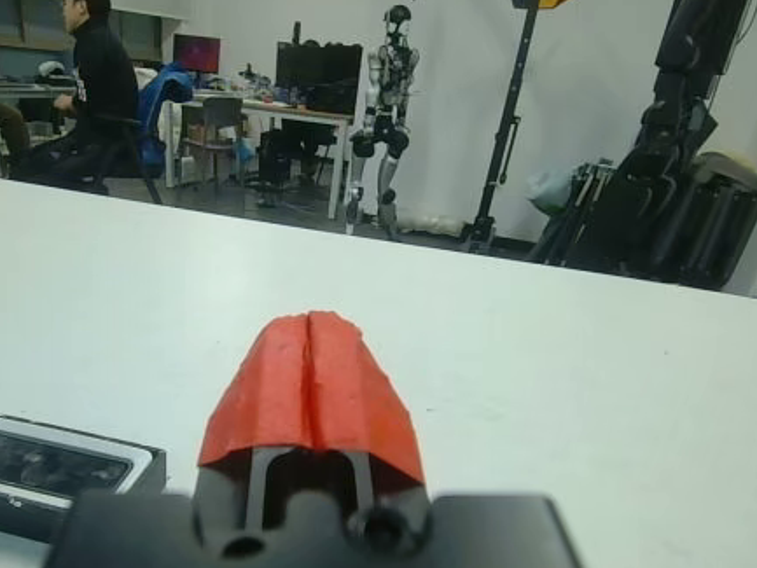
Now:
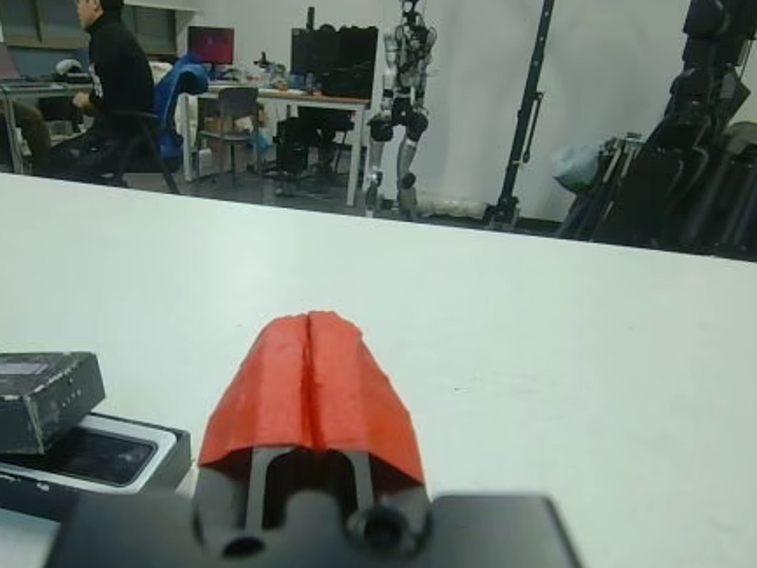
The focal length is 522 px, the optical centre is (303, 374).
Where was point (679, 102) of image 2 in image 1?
[649, 132]
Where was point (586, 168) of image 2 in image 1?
[560, 192]
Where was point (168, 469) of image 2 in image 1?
[147, 485]
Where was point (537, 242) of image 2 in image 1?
[512, 265]
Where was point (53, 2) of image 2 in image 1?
[38, 3]
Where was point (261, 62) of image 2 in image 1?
[246, 73]
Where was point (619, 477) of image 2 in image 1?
[584, 501]
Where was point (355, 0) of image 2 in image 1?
[341, 16]
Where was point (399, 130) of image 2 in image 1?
[381, 147]
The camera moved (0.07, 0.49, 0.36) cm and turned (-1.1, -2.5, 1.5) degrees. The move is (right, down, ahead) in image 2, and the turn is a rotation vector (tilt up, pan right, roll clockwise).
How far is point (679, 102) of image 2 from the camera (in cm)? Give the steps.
Match in image 1: (649, 132)
Lens distortion: small
Without the rotation = (649, 132) rotated by (1.1, 2.5, -1.5) degrees = (679, 102)
Parallax in x = 679 - 679 = 0 px, too small to triangulate
Depth: about 152.2 cm
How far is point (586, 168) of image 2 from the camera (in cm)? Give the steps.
Match in image 1: (560, 192)
Lens distortion: small
Without the rotation = (560, 192) rotated by (1.1, 2.5, -1.5) degrees = (586, 169)
Parallax in y = 169 - 168 = 1 px, too small to triangulate
Depth: about 275.6 cm
